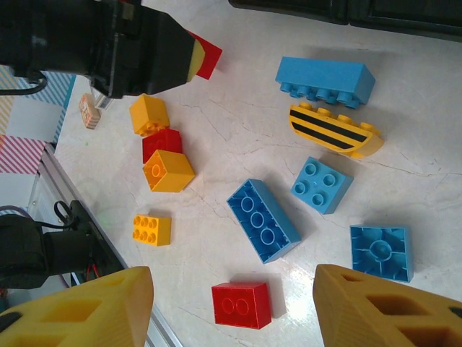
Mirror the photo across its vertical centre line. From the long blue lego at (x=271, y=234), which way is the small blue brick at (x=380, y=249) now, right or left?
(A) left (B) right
(A)
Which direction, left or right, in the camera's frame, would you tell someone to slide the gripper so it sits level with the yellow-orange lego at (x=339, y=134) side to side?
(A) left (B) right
(B)
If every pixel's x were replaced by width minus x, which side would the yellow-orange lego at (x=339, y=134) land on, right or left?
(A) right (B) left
(B)
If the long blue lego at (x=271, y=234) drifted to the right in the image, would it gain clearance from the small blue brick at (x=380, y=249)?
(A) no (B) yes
(A)
